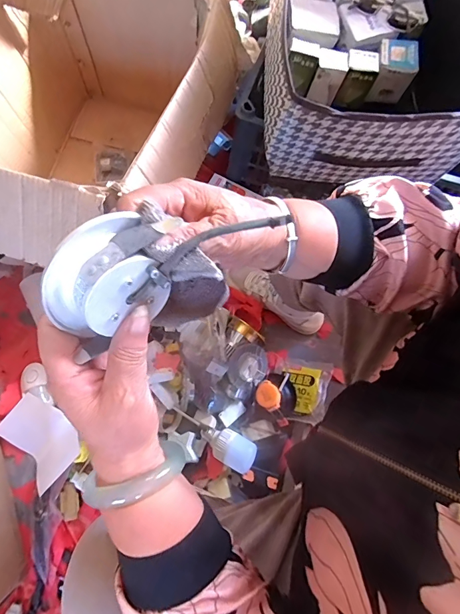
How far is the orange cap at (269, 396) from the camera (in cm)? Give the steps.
Opposite edges: (269, 380), (269, 413)
True size ~ 6.5 cm
Apparent size = 413 - 380 = 33 px
Focal length ~ 370 px
Distance from the camera = focal length * true size / apparent size = 370 * 6.5 / 33 = 72.9 cm
